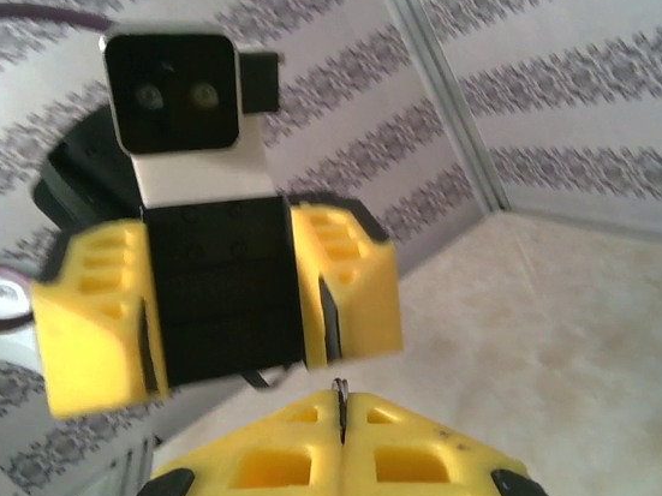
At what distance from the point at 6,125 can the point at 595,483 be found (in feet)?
2.616

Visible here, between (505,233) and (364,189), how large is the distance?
24.5 cm

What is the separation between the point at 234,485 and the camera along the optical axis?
6.3 cm

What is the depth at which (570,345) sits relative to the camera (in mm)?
492

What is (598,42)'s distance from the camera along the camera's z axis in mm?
510

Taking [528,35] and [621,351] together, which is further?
[528,35]

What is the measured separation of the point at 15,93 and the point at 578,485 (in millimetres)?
796

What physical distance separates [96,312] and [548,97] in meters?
0.662

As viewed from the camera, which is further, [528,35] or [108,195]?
[528,35]

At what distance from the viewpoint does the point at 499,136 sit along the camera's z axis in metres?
0.775

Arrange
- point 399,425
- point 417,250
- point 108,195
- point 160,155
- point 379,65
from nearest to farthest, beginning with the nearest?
point 399,425
point 160,155
point 108,195
point 379,65
point 417,250

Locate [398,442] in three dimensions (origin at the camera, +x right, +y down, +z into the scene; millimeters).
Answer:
(10, 29, 71)

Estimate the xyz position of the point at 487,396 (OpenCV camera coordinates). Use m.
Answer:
(0.163, 0.156, 0.491)

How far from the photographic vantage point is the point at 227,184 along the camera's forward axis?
17.9 centimetres

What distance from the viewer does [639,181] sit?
1.870ft

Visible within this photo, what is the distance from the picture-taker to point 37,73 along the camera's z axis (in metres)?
0.651

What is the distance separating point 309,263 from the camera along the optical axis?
14.4 cm
